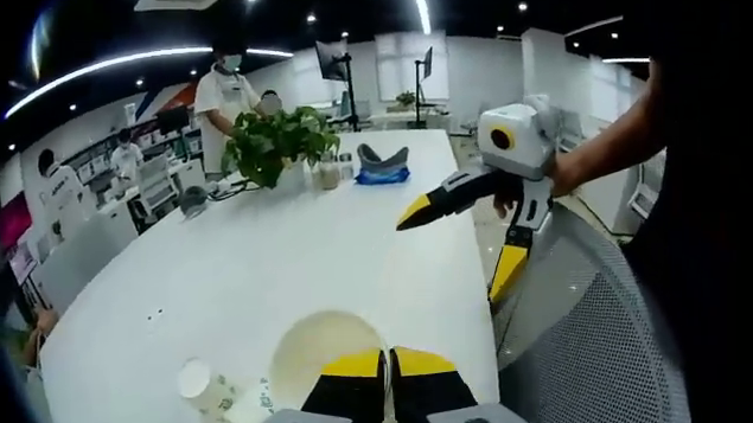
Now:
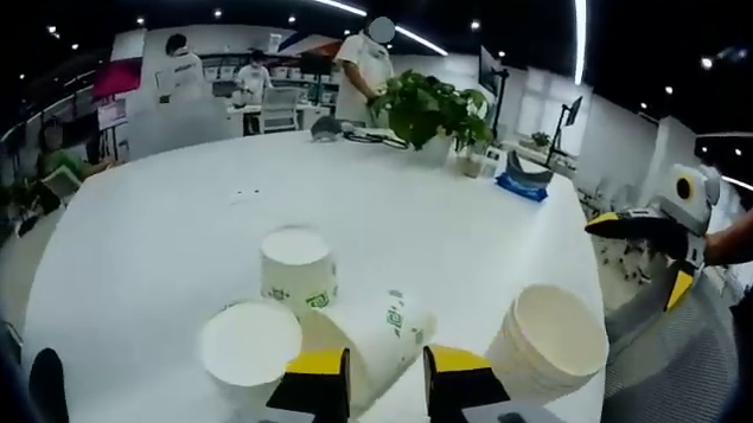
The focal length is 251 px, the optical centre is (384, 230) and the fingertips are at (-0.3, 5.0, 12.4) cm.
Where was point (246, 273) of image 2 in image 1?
[177, 404]
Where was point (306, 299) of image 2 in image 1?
[218, 406]
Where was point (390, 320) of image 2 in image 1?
[263, 403]
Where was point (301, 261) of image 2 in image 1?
[198, 391]
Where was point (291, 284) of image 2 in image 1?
[205, 402]
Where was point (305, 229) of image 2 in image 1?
[198, 359]
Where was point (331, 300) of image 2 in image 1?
[233, 398]
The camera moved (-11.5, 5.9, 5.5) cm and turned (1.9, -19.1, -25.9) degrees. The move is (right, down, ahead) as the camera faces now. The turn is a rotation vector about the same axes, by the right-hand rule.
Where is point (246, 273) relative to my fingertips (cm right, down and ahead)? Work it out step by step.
Match in image 1: (177, 404)
Lens distortion: too large to triangulate
Estimated depth: about 24.6 cm
Right of the camera: about -15.4 cm
Down from the camera: about 4.7 cm
Offset = (right, down, depth) - fingertips = (-15.4, 4.7, 24.6) - (-0.3, 5.0, 12.4) = (-15.1, -0.3, 12.2) cm
Between the fingers? no
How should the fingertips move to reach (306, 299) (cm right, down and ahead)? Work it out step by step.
Match in image 1: (218, 406)
Lens distortion: too large to triangulate
Estimated depth: about 16.3 cm
Right of the camera: about -5.4 cm
Down from the camera: about 4.7 cm
Offset = (right, down, depth) - fingertips = (-5.4, 4.7, 16.3) - (-0.3, 5.0, 12.4) = (-5.1, -0.3, 3.9) cm
Between the fingers? no
